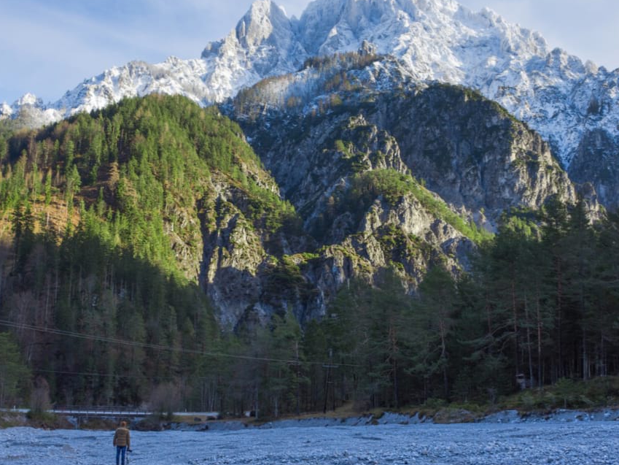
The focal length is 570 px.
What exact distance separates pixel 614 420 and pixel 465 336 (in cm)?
2666

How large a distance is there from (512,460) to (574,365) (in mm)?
43819

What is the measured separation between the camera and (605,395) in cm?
3896

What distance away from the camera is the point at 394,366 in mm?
62041

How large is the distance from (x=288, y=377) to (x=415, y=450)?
52642mm

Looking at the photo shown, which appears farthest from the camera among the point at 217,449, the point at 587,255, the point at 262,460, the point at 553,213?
the point at 553,213

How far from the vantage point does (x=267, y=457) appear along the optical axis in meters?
28.4

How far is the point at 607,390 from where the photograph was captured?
130 feet

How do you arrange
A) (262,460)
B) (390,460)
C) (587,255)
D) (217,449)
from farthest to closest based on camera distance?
1. (587,255)
2. (217,449)
3. (262,460)
4. (390,460)

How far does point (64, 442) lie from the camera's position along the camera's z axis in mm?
46556

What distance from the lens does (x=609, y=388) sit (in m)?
39.9

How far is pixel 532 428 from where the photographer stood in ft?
109

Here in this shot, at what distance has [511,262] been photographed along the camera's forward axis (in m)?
60.6

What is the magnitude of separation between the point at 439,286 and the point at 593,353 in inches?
642

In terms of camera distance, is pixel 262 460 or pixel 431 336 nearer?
pixel 262 460

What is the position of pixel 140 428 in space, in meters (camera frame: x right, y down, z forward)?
(-22.00, 25.57, 74.97)

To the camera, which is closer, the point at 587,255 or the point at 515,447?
the point at 515,447

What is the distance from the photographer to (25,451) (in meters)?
37.1

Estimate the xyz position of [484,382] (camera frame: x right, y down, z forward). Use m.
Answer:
(16.94, 14.53, 54.64)

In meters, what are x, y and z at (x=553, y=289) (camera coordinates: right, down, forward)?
(23.24, 5.43, 53.62)

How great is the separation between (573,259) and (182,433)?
43547 millimetres

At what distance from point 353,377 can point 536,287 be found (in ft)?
116

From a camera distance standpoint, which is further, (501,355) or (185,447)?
(501,355)
